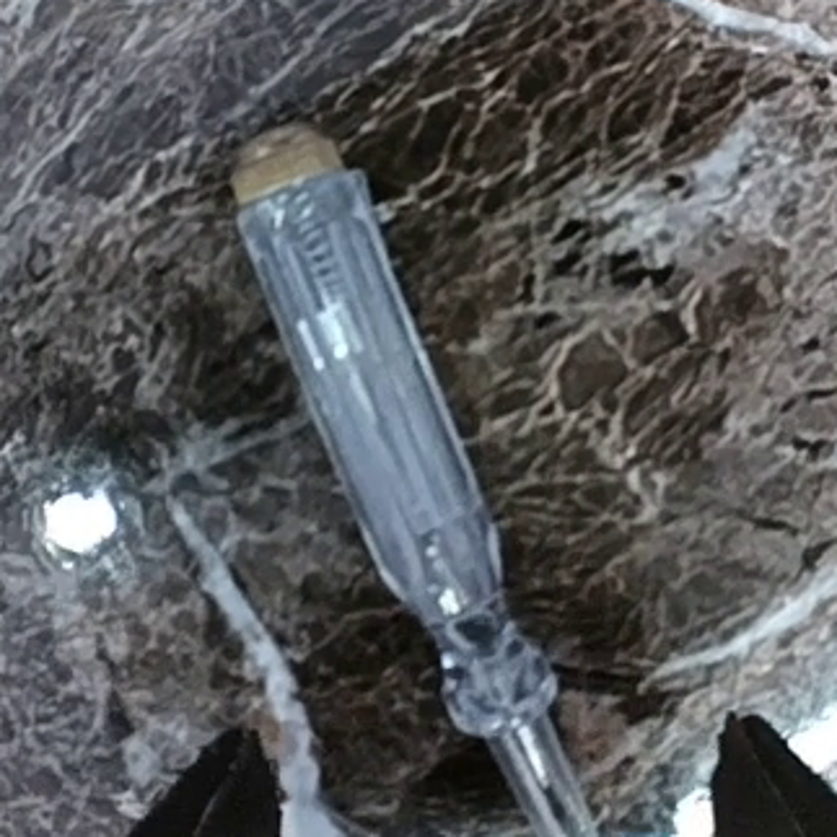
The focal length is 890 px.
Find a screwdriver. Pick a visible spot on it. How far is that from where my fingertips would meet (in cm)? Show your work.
Where the fingertips would meet: pixel (497, 766), depth ≈ 9.2 cm
Screwdriver: pixel (309, 229), depth ≈ 9.8 cm
Forward = object depth − fingertip depth = 9.8 − 9.2 = 0.6 cm
Right of the fingertips ≈ -2.1 cm
Down from the fingertips ≈ -6.1 cm
Straight-line distance = √(forward² + right² + down²) = √(0.6² + (-2.1)² + (-6.1)²) = 6.5 cm
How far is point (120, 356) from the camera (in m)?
0.105
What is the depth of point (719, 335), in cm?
11.0
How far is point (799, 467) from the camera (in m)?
0.109
